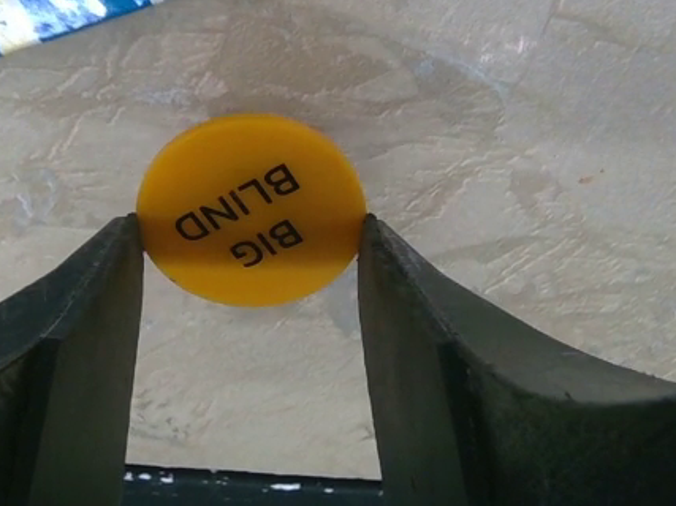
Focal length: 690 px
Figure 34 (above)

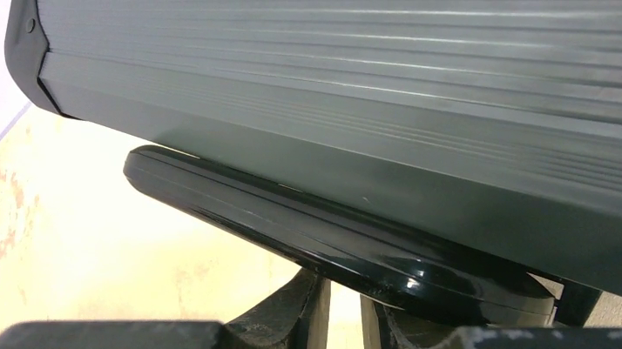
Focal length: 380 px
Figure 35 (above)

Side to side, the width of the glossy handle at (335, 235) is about 0.014 m.
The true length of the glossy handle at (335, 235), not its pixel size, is 0.116 m.
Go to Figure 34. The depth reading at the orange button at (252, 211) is 0.141 m.
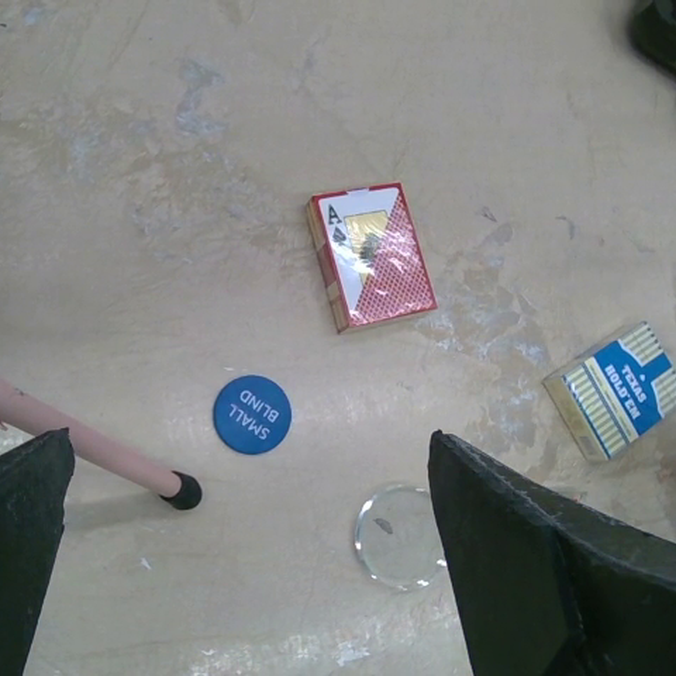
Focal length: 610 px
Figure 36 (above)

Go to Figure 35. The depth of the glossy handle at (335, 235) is 0.073 m.
